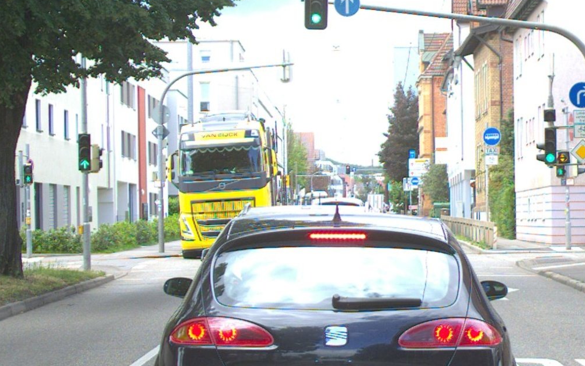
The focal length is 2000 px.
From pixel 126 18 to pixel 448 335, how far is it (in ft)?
79.3

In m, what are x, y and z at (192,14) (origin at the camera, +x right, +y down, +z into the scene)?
(-1.72, -2.88, 34.66)

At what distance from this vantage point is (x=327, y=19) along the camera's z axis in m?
44.7

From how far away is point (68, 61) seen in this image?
3415cm

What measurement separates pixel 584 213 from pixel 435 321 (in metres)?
51.5

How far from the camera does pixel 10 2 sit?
31.8 meters

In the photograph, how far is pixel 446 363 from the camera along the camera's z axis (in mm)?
8937

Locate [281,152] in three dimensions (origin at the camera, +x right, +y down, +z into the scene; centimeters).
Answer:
(-28, -80, 5442)

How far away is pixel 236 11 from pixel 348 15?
9.96 metres

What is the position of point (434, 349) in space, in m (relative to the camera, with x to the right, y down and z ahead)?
(0.64, 0.74, 8.95)

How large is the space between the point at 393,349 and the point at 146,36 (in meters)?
26.2

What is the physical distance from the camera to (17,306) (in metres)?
29.6

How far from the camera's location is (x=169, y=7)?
3434 cm

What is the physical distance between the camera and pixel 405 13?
45.2 meters

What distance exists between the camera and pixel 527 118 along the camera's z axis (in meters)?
78.7

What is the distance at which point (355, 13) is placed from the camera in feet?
147
